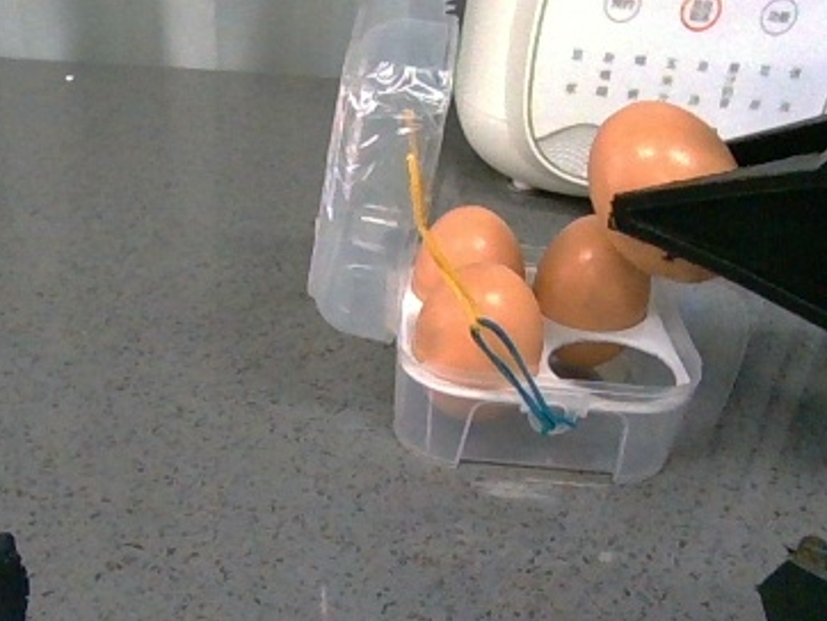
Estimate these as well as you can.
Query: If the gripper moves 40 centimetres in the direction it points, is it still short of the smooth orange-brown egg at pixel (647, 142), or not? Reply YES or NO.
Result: NO.
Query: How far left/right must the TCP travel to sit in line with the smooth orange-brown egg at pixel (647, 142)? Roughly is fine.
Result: Right 9 centimetres.
